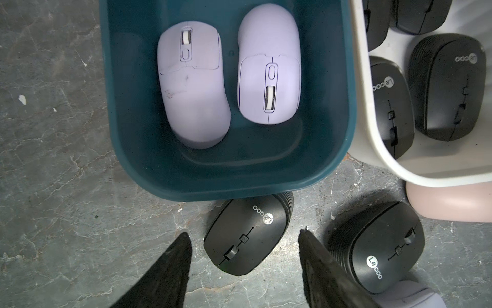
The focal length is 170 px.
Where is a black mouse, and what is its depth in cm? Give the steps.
Position in the image: (248, 228)
Edge pixels: (224, 207), (275, 245)
Span in pixels = √((275 - 224)² + (245 - 207)²) = 64 px
Real span ≈ 5.6 cm
Distance from the camera = focal length · real span / span in pixels = 170 · 5.6 / 64 = 14.9 cm
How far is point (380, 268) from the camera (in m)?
0.151
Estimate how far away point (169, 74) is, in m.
0.144
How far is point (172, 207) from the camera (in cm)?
17.8
